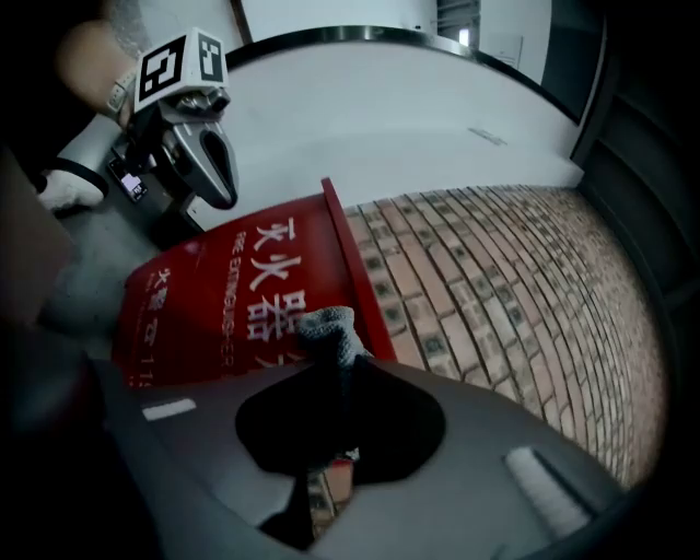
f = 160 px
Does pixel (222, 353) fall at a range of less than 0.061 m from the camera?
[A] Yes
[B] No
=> [B]
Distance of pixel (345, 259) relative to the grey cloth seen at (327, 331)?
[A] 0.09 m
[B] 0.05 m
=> [A]
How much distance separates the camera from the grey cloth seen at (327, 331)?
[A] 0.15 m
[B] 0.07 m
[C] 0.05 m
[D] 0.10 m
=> [D]
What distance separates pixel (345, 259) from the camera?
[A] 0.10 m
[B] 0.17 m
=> [B]
